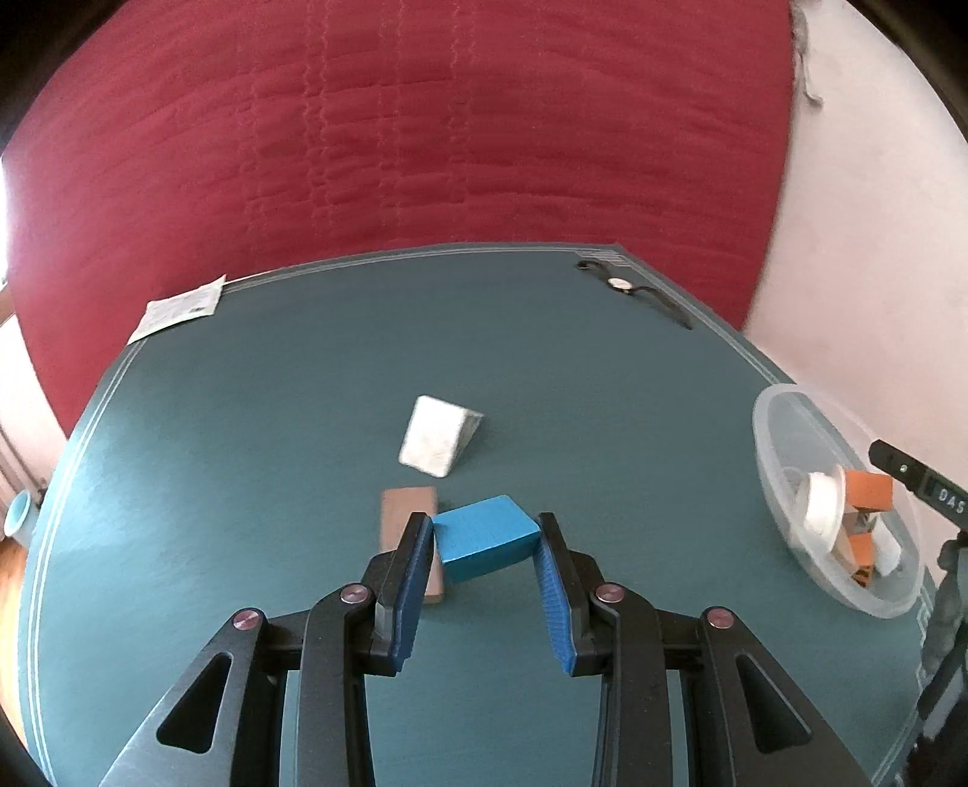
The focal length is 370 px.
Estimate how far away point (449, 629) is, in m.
0.147
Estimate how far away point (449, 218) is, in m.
0.481
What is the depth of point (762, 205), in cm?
56.3
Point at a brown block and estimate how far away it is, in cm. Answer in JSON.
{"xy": [405, 501], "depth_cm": 17.9}
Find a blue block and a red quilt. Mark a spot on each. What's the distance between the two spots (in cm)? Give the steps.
Blue block: pixel (485, 536), depth ~ 10.7 cm
Red quilt: pixel (391, 132), depth ~ 37.3 cm
Offset across the image ~ 44.2 cm
Depth offset = 37.3 - 10.7 = 26.6 cm
Straight-line distance = sqrt(offset across the image**2 + depth offset**2) = sqrt(44.2**2 + 26.6**2) = 51.6 cm
